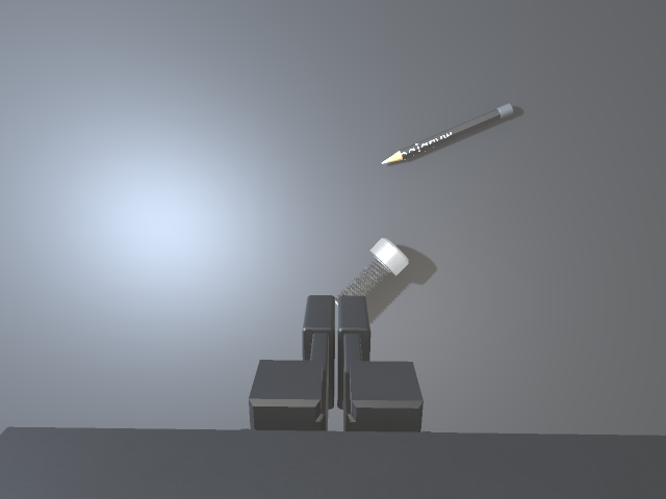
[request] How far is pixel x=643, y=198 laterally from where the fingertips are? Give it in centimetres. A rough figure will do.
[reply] Right by 25 centimetres.
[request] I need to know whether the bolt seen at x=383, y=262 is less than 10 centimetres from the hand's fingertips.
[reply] No.
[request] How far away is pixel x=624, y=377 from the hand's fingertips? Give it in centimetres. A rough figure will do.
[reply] Around 32 centimetres.
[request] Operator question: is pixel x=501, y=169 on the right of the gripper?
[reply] Yes.
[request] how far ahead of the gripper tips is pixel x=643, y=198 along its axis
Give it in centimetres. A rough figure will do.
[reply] Around 25 centimetres.
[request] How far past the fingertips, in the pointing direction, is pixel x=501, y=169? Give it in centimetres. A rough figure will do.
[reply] Around 28 centimetres.
